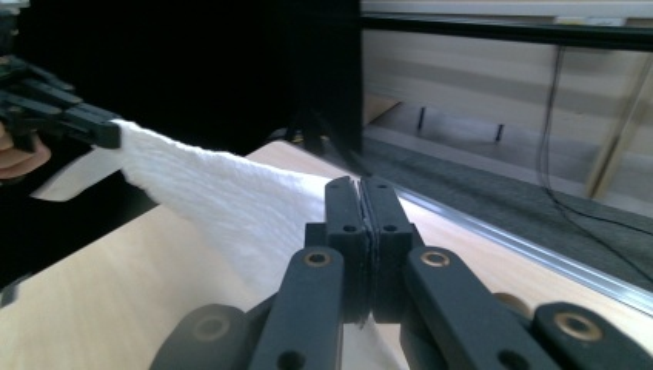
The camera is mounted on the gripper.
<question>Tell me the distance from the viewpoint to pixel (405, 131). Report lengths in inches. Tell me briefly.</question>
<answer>Seen from the camera, pixel (405, 131) lies at a depth of 77.2 inches.</answer>
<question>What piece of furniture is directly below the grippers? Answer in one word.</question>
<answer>Table</answer>
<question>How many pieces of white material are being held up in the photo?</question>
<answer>There is one piece of white material being held up.</answer>
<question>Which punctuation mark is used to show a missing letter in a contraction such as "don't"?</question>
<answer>The apostrophe</answer>
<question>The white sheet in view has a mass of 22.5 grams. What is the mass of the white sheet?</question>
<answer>The white sheet has a mass of 22.5 grams.</answer>
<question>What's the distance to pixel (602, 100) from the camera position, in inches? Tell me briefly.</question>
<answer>The estimated depth of pixel (602, 100) from the camera is 43.5 inches.</answer>
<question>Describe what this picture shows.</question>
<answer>Two black grippers hold a white cloth or paper towel stretched above a light wood-coloured table, with a grey floor and a cable in the background.</answer>
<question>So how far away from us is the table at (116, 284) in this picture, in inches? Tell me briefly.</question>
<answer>The table at (116, 284) sits 19.3 inches from the camera.</answer>
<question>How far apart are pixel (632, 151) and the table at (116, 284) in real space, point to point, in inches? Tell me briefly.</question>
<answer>Straight-line distance, pixel (632, 151) to the table at (116, 284): 59.3 inches.</answer>
